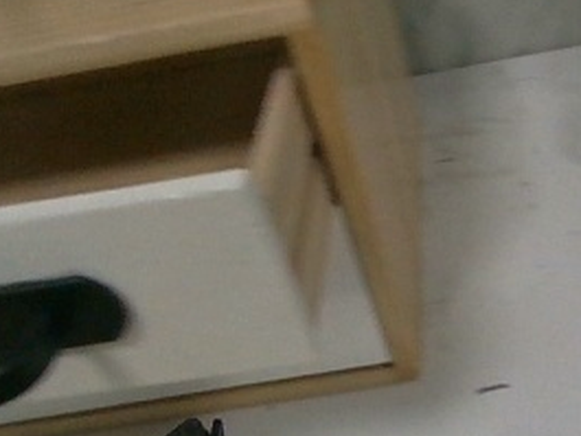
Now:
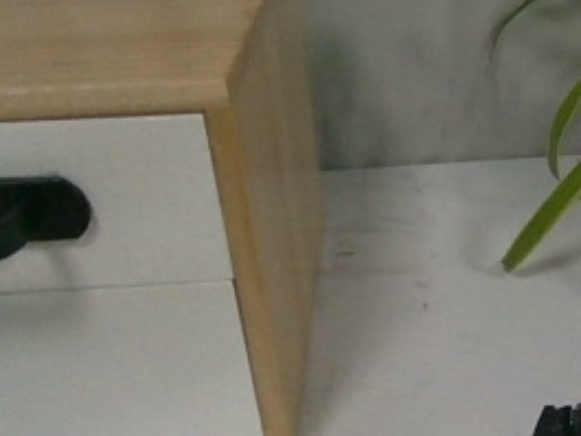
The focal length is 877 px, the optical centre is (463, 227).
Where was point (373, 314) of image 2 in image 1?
[481, 219]
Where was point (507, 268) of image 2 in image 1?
out of view
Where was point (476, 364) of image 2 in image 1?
out of view
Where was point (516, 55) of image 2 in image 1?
out of view
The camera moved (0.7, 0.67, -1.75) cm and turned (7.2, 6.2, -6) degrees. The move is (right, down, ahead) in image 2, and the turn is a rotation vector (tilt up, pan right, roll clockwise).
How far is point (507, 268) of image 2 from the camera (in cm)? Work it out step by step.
Same point in image 1: out of view, so can't triangulate
Depth by eye ≈ 64.0 cm
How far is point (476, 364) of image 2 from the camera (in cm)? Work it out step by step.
Same point in image 1: out of view, so can't triangulate
Depth by eye ≈ 55.8 cm
